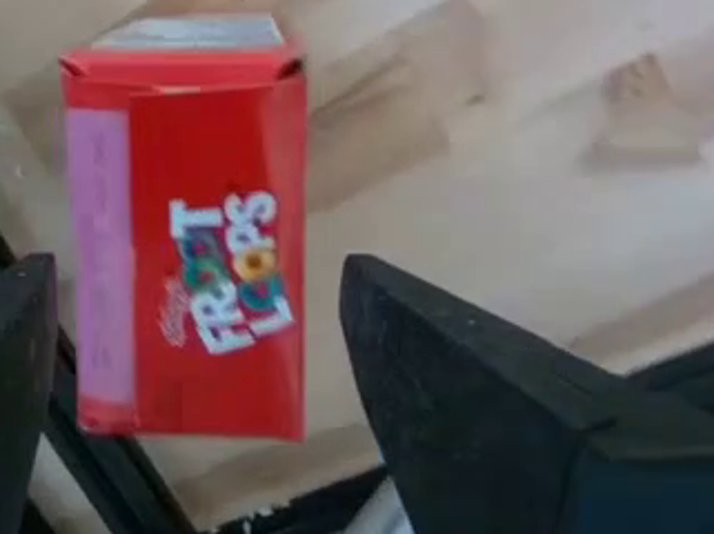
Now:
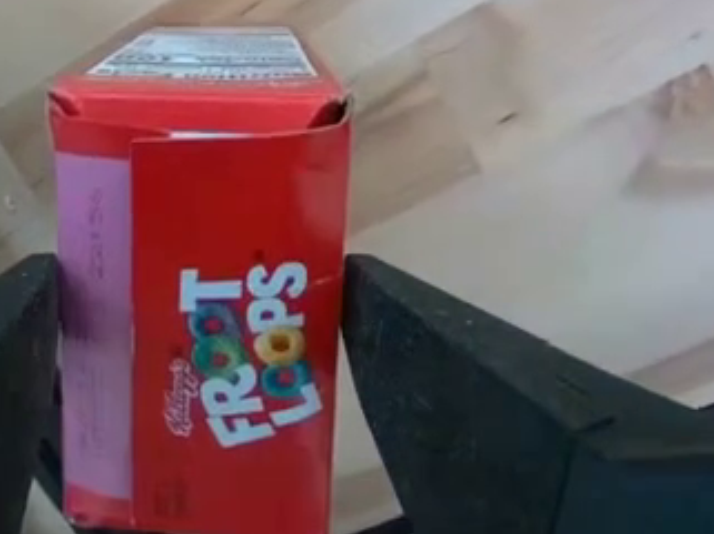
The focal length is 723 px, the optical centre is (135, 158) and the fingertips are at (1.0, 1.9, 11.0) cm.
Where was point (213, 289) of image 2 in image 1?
[198, 218]
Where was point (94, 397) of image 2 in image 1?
[102, 317]
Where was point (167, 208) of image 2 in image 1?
[158, 149]
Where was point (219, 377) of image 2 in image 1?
[205, 292]
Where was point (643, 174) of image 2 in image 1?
[595, 152]
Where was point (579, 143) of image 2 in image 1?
[537, 123]
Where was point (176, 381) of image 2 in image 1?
[171, 297]
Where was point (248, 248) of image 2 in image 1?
[224, 181]
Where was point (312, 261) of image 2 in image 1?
[278, 191]
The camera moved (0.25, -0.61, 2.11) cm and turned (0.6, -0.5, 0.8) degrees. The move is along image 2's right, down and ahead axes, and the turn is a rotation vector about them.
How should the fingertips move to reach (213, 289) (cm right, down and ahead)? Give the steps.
Match in image 1: (198, 218)
Lens distortion: small
Without the rotation = (198, 218) rotated by (-0.6, 0.5, -0.8) degrees = (205, 225)
Shift in y = 225 - 289 = -64 px
Pixels from centre = 225 - 158 = 67 px
Depth = (focal length * move down - pixels from centre * move ahead) / shift = (723 * (-0.61) - 67 * 2.11) / (-64) = (-441.03 - 141.37) / (-64) = -582.4 / (-64) = 9.1 cm
Right of the camera = (x - centre x) * depth / focal length = (213 - 135) * 9.1 / 723 = 1.0 cm
Down from the camera = (y - centre y) * depth / focal length = (289 - 158) * 9.1 / 723 = 1.6 cm
From the fingertips = (right, down, depth) - fingertips = (1.0, 1.6, 9.1) - (1.0, 1.9, 11.0) = (0.0, -0.3, -1.9) cm
Would the fingertips close on that exact spot? yes
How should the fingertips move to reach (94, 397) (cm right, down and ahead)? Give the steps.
Match in image 1: (102, 317)
Lens distortion: small
Without the rotation = (102, 317) rotated by (-0.6, 0.5, -0.8) degrees = (111, 325)
Shift in y = 325 - 397 = -72 px
Pixels from centre = 325 - 158 = 167 px
Depth = (focal length * move down - pixels from centre * move ahead) / shift = (723 * (-0.61) - 167 * 2.11) / (-72) = (-441.03 - 352.37) / (-72) = -793.4 / (-72) = 11.0 cm
Right of the camera = (x - centre x) * depth / focal length = (94 - 135) * 11.0 / 723 = -0.6 cm
Down from the camera = (y - centre y) * depth / focal length = (397 - 158) * 11.0 / 723 = 3.6 cm
From the fingertips = (right, down, depth) - fingertips = (-0.6, 3.6, 11.0) - (1.0, 1.9, 11.0) = (-1.6, 1.7, 0.0) cm
Would the fingertips close on that exact spot? maybe
